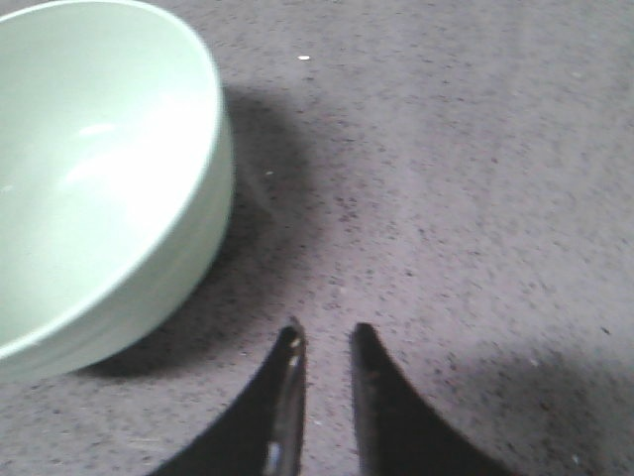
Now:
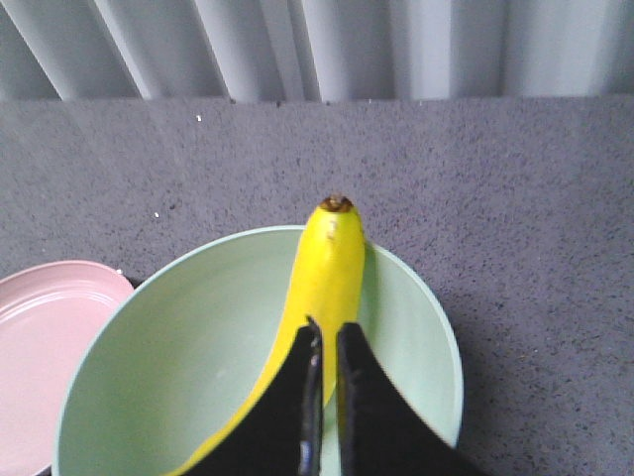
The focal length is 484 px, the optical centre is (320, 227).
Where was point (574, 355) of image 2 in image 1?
[379, 105]
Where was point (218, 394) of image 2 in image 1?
[14, 217]
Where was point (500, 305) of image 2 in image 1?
[312, 78]
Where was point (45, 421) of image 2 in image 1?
out of view
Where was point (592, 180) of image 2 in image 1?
out of view
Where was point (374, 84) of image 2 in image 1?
out of view
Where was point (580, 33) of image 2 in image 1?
out of view
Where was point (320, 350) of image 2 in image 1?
on the gripper
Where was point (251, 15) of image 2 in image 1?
out of view
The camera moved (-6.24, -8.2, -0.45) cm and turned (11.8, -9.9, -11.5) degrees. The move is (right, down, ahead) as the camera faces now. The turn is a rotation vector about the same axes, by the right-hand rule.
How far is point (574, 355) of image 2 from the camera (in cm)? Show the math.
Match in image 1: (379, 105)
Lens distortion: small
Without the rotation = (379, 105) rotated by (-11.8, 9.9, 11.5) degrees = (477, 227)
Parallax in y = 227 - 355 = -128 px
Pixels from centre = 227 - 227 = 0 px
Depth = (focal length × move down - pixels from centre × move ahead) / parallax = (484 × (-8.2) - 0 × (-0.45)) / (-128) = (-3968.8 - 0) / (-128) = -3968.8 / (-128) = 31.0 cm
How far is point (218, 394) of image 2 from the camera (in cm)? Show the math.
Match in image 1: (14, 217)
Lens distortion: small
Without the rotation = (14, 217) rotated by (-11.8, 9.9, 11.5) degrees = (117, 265)
Parallax in y = 265 - 394 = -129 px
Pixels from centre = 265 - 227 = 38 px
Depth = (focal length × move down - pixels from centre × move ahead) / parallax = (484 × (-8.2) - 38 × (-0.45)) / (-129) = (-3968.8 - (-17.1)) / (-129) = -3951.7 / (-129) = 30.6 cm
